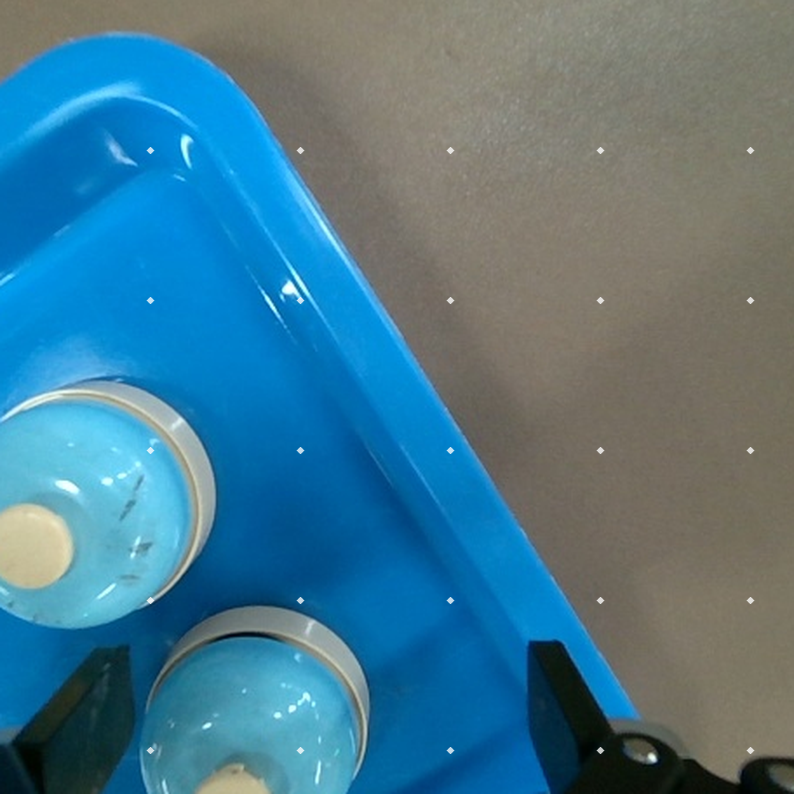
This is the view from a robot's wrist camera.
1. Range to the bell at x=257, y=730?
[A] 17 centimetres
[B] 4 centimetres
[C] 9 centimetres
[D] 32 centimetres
A
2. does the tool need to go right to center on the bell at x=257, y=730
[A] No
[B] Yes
A
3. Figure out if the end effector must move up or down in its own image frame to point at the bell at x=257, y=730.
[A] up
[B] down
B
